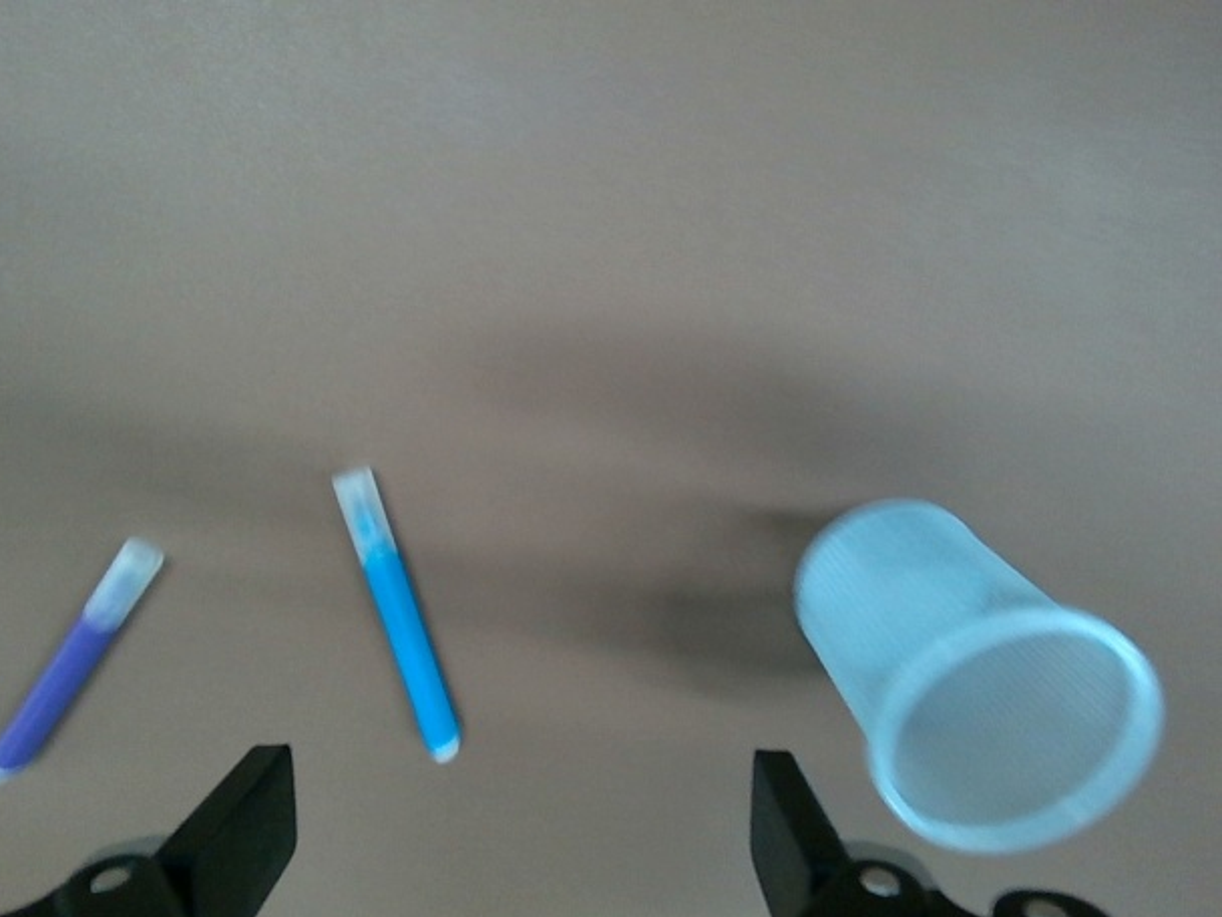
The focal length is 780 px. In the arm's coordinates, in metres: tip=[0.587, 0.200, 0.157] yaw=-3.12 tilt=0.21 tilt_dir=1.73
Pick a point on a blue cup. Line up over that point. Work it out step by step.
Blue cup: at (921, 594)
Where the gripper would land: (540, 504)
Error right in the image ~ 0.129 m
Error up in the image ~ -0.011 m
Image right, in the arm's axes = (cos(yaw), sin(yaw)) = (cos(-3.12), sin(-3.12)) = (-1.000, -0.022)
Image up, in the arm's axes = (-sin(yaw), cos(yaw)) = (0.022, -1.000)
Move = error right * image right + error up * image up = 0.129 * (-1.000, -0.022) + (-0.011) * (0.022, -1.000) = (-0.129, 0.008) m
Target = tip + move = (0.587, 0.200) + (-0.129, 0.008) = (0.458, 0.208) m
Distance to move = sqrt((-0.129)**2 + 0.008**2) = 0.129 m
Lined up to begin with (within 0.02 m)? 0.129 >= 0.02, so no
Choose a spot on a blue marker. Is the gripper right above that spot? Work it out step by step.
Blue marker: at (139, 562)
Where the gripper would land: (540, 504)
Error right in the image ~ -0.162 m
Error up in the image ~ -0.019 m
Image right, in the arm's axes = (cos(yaw), sin(yaw)) = (cos(-3.12), sin(-3.12)) = (-1.000, -0.022)
Image up, in the arm's axes = (-sin(yaw), cos(yaw)) = (0.022, -1.000)
Move = error right * image right + error up * image up = -0.162 * (-1.000, -0.022) + (-0.019) * (0.022, -1.000) = (0.162, 0.023) m
Target = tip + move = (0.587, 0.200) + (0.162, 0.023) = (0.749, 0.223) m
Distance to move = sqrt(0.162**2 + 0.023**2) = 0.164 m
Lined up (within 0.02 m)? 0.164 >= 0.02, so no
